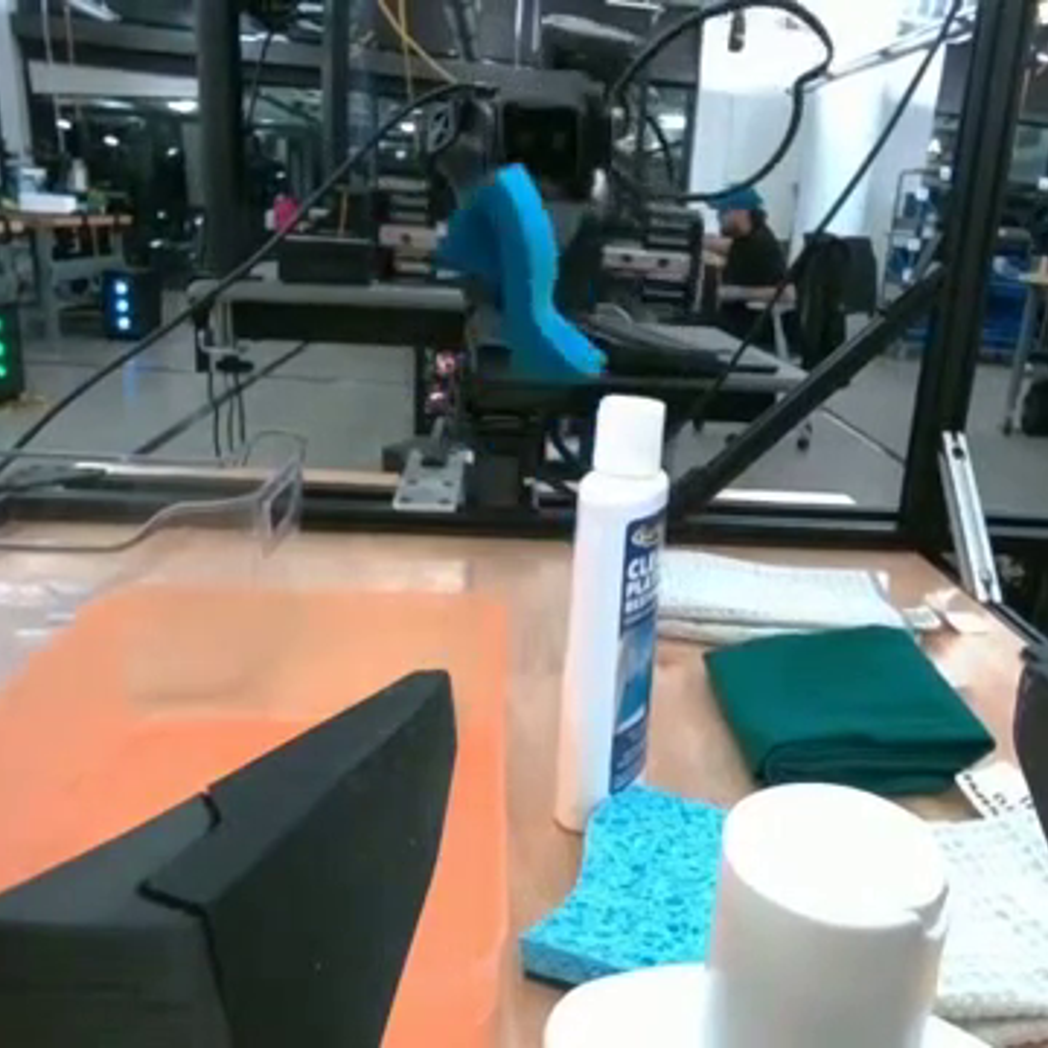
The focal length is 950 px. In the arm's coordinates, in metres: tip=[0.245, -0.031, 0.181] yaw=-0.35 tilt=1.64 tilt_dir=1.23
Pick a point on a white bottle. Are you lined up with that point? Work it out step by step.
White bottle: at (624, 484)
Going straight down, the gripper lands at: (717, 817)
Error right in the image ≈ -0.017 m
Error up in the image ≈ 0.256 m
Image right, in the arm's axes = (cos(yaw), sin(yaw)) = (cos(-0.35), sin(-0.35)) = (0.939, -0.343)
Image up, in the arm's axes = (-sin(yaw), cos(yaw)) = (0.343, 0.939)
Move = error right · image right + error up · image up = -0.017 · (0.939, -0.343) + 0.256 · (0.343, 0.939) = (0.072, 0.246) m
Target = tip + move = (0.245, -0.031) + (0.072, 0.246) = (0.317, 0.215) m
Length of the move = √(0.072² + 0.246²) = 0.256 m
Lined up (within 0.02 m)? 0.256 ≥ 0.02, so no
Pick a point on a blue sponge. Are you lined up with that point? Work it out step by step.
Blue sponge: at (630, 921)
Going straight down, the gripper lands at: (717, 817)
Error right in the image ≈ -0.003 m
Error up in the image ≈ 0.183 m (measured parallel to the ground, though from here the point appears below the landing spot)
Image right, in the arm's axes = (cos(yaw), sin(yaw)) = (cos(-0.35), sin(-0.35)) = (0.939, -0.343)
Image up, in the arm's axes = (-sin(yaw), cos(yaw)) = (0.343, 0.939)
Move = error right · image right + error up · image up = -0.003 · (0.939, -0.343) + 0.183 · (0.343, 0.939) = (0.060, 0.173) m
Target = tip + move = (0.245, -0.031) + (0.060, 0.173) = (0.305, 0.142) m
Length of the move = √(0.060² + 0.173²) = 0.183 m
Lined up (within 0.02 m)? 0.183 ≥ 0.02, so no
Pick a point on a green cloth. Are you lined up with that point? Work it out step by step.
Green cloth: at (845, 708)
Going straight down, the gripper lands at: (717, 817)
Error right in the image ≈ 0.099 m
Error up in the image ≈ 0.324 m
Image right, in the arm's axes = (cos(yaw), sin(yaw)) = (cos(-0.35), sin(-0.35)) = (0.939, -0.343)
Image up, in the arm's axes = (-sin(yaw), cos(yaw)) = (0.343, 0.939)
Move = error right · image right + error up · image up = 0.099 · (0.939, -0.343) + 0.324 · (0.343, 0.939) = (0.204, 0.270) m
Target = tip + move = (0.245, -0.031) + (0.204, 0.270) = (0.449, 0.239) m
Length of the move = √(0.204² + 0.270²) = 0.338 m
Lined up (within 0.02 m)? 0.338 ≥ 0.02, so no
